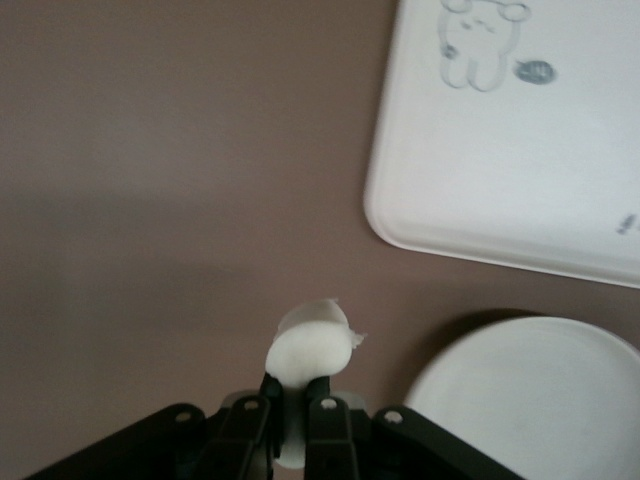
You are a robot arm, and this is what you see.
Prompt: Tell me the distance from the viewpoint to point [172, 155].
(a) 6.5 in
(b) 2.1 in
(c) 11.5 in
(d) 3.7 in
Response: (c) 11.5 in

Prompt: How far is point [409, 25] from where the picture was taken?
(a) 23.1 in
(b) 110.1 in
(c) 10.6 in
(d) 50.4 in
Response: (c) 10.6 in

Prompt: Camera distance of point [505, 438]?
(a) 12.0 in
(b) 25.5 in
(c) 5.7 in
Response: (a) 12.0 in

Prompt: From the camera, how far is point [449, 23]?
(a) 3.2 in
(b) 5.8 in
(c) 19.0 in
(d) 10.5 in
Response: (d) 10.5 in

